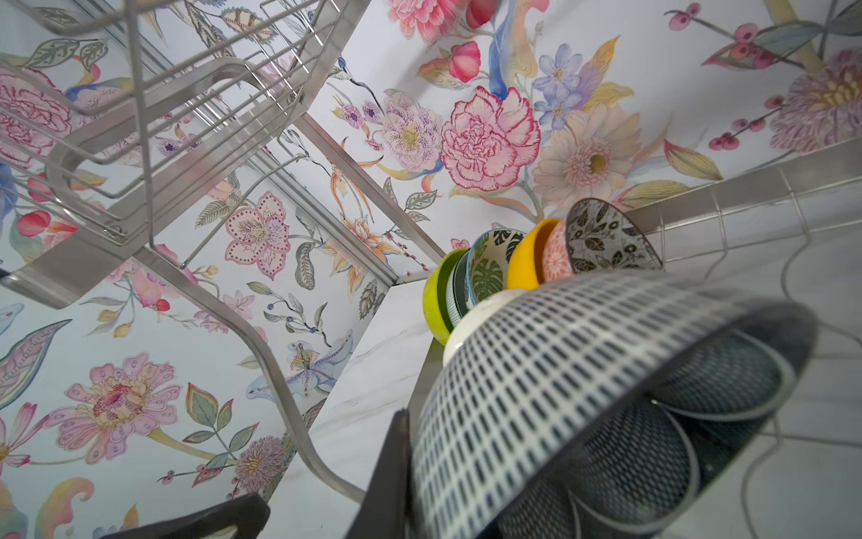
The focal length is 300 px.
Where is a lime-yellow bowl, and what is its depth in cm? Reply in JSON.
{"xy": [435, 285], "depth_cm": 30.4}
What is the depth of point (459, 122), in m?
0.410
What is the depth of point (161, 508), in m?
0.507
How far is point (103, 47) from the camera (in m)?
0.554
